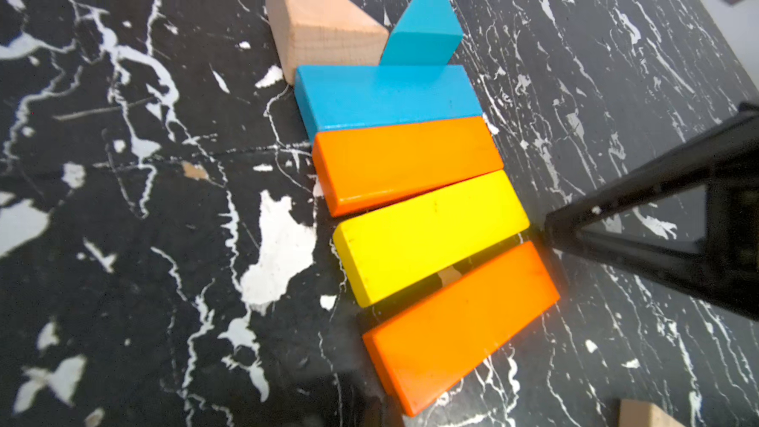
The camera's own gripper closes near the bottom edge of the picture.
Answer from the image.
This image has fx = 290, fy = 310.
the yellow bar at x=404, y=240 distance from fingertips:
0.056 m
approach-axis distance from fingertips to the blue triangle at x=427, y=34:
0.091 m
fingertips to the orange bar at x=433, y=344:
right by 0.018 m, then up by 0.013 m, then forward by 0.015 m
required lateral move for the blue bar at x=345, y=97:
left
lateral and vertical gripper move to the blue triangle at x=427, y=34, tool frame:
right by 0.020 m, then up by 0.110 m
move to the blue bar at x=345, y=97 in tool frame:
left by 0.016 m, then up by 0.087 m, then forward by 0.071 m
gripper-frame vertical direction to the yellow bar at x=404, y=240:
up
